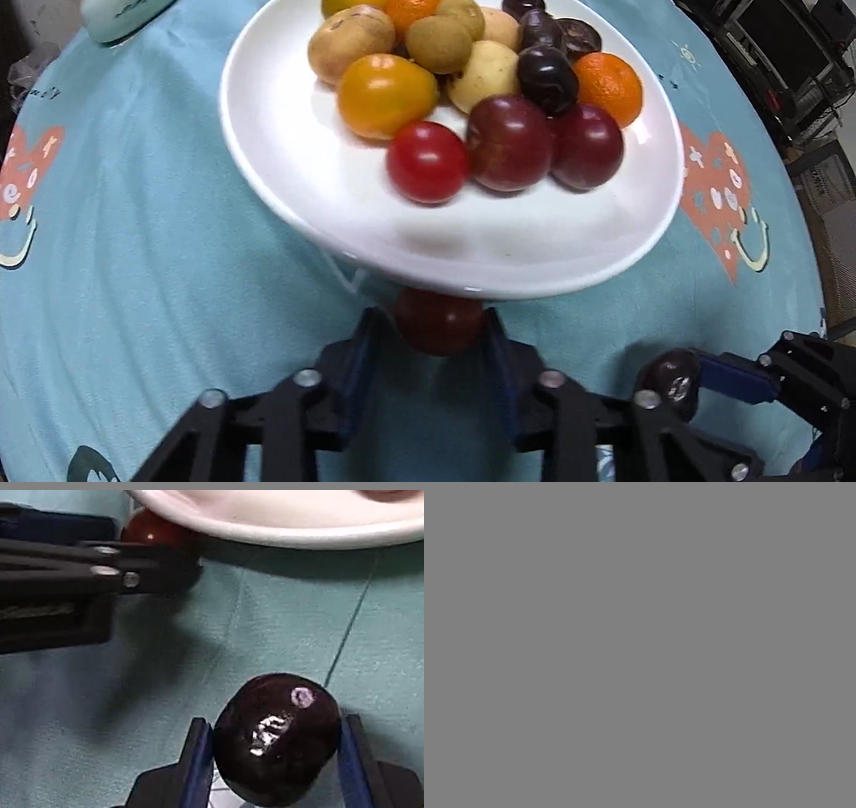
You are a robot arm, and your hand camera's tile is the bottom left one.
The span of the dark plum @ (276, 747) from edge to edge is 30 mm.
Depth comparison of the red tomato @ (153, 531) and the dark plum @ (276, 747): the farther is the red tomato.
